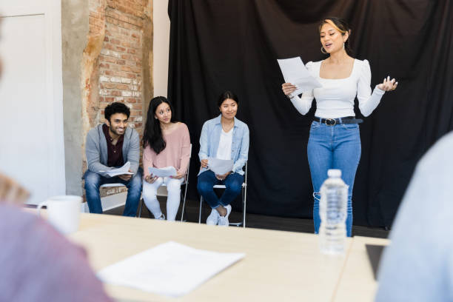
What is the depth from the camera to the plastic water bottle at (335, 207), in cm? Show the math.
Edge pixels: (334, 169), (333, 255)
Physical span parallel to the image plane ≈ 26.2 cm
Apparent span = √((334 - 333)² + (255 - 169)²) = 86 px
Focal length ≈ 410 px
Depth = focal length × physical span / apparent span = 410 × 26.2 / 86 = 124.9 cm
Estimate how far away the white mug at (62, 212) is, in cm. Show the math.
Edge pixels: (36, 209), (80, 209)
Physical span parallel to the image plane ≈ 14.6 cm
Apparent span = 80 - 36 = 44 px
Depth = focal length × physical span / apparent span = 410 × 14.6 / 44 = 136.0 cm
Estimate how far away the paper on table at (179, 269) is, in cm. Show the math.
Edge pixels: (98, 273), (244, 254)
Physical span parallel to the image plane ≈ 35.6 cm
Apparent span = √((244 - 98)² + (273 - 254)²) = 147 px
Depth = focal length × physical span / apparent span = 410 × 35.6 / 147 = 99.3 cm
